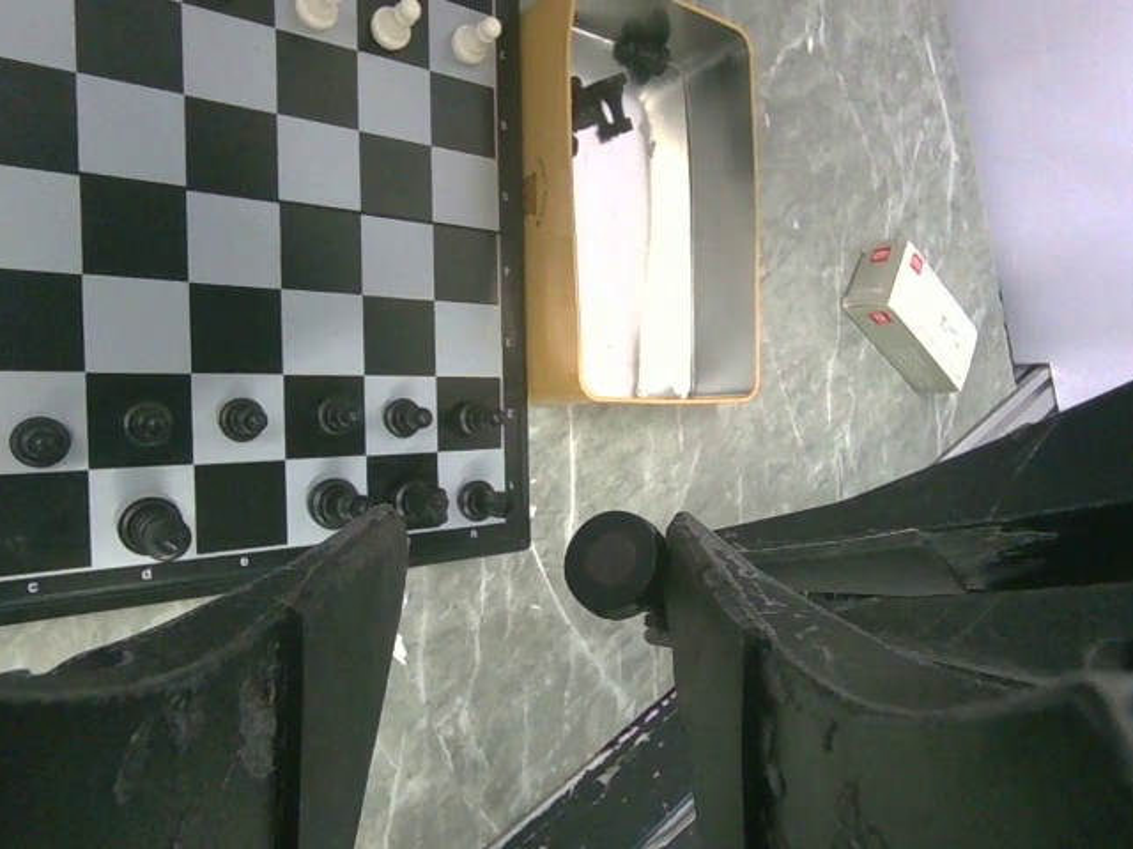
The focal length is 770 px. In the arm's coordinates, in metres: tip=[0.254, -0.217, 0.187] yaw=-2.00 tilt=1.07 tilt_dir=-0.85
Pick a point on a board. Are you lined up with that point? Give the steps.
Board: pixel (170, 213)
Spot straight below the gripper: (280, 487)
Offset right in the image ≈ -0.040 m
Offset up in the image ≈ 0.095 m
Image right, in the arm's axes = (cos(yaw), sin(yaw)) = (cos(-2.00), sin(-2.00)) = (-0.416, -0.909)
Image up, in the arm's axes = (-sin(yaw), cos(yaw)) = (0.909, -0.416)
Move = offset right · image right + offset up · image up = -0.040 · (-0.416, -0.909) + 0.095 · (0.909, -0.416) = (0.103, -0.003) m
Target = tip + move = (0.254, -0.217) + (0.103, -0.003) = (0.357, -0.220) m
Length of the move = √(0.103² + (-0.003)²) = 0.103 m
Lined up (within 0.02 m)? 0.103 ≥ 0.02, so no
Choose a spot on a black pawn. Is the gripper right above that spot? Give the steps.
Black pawn: pixel (41, 434)
Spot straight below the gripper: (280, 487)
Offset right in the image ≈ -0.075 m
Offset up in the image ≈ 0.017 m
Image right, in the arm's axes = (cos(yaw), sin(yaw)) = (cos(-2.00), sin(-2.00)) = (-0.416, -0.909)
Image up, in the arm's axes = (-sin(yaw), cos(yaw)) = (0.909, -0.416)
Move = offset right · image right + offset up · image up = -0.075 · (-0.416, -0.909) + 0.017 · (0.909, -0.416) = (0.047, 0.061) m
Target = tip + move = (0.254, -0.217) + (0.047, 0.061) = (0.301, -0.156) m
Length of the move = √(0.047² + 0.061²) = 0.077 m
Lined up (within 0.02 m)? 0.077 ≥ 0.02, so no
